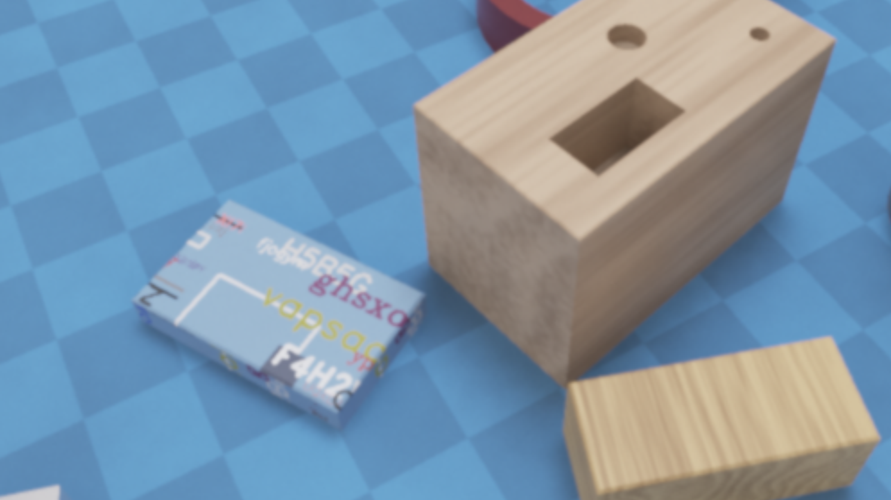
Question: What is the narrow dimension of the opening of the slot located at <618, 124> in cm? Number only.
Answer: 1.7

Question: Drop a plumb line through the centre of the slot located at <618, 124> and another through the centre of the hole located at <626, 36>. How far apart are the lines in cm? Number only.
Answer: 3.4

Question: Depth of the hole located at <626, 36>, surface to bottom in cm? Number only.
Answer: 0.7

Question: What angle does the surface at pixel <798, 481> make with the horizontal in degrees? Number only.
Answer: 90

